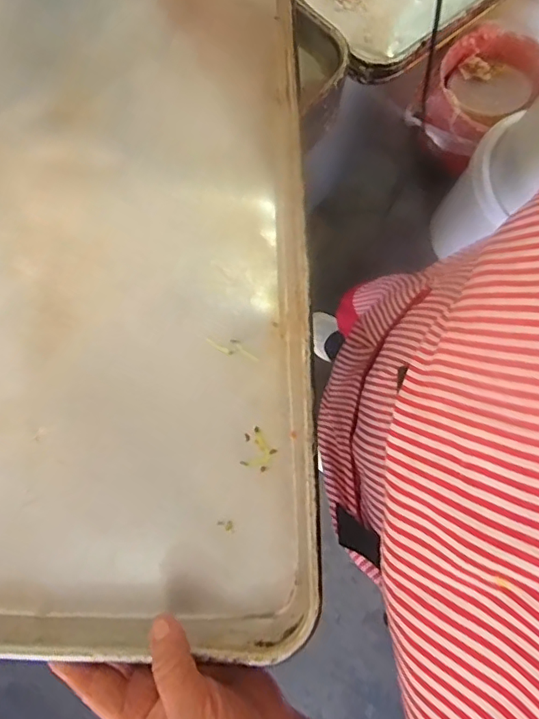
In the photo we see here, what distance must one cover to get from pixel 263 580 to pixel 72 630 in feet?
0.42

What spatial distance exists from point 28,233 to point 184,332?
155 millimetres

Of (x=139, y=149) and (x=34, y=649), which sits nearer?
(x=34, y=649)

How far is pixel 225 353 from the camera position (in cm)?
38.9

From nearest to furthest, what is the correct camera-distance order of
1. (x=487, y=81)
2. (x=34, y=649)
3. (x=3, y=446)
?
(x=34, y=649)
(x=3, y=446)
(x=487, y=81)

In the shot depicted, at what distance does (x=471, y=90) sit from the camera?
119.1cm

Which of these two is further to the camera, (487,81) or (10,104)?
(487,81)

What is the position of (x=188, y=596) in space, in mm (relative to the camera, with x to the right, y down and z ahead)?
(-59, 152, 385)

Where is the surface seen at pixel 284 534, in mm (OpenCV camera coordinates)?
(6, 110, 384)

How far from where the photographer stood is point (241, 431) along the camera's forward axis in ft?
1.28

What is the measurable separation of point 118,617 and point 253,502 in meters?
0.12

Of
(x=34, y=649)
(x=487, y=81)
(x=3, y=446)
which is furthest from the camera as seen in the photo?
(x=487, y=81)

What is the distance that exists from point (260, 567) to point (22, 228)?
310 mm

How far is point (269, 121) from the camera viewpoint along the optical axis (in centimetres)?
39.8

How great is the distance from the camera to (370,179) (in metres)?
1.33

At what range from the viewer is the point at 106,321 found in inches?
15.26

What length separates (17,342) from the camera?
38.4 cm

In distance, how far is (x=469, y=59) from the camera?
3.765ft

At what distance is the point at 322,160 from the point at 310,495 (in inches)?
44.33

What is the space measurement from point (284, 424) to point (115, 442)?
123mm

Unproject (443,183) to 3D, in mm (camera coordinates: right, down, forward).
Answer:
(448, -475, 1335)

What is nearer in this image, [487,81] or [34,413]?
[34,413]

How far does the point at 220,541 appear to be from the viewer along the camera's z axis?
383 millimetres
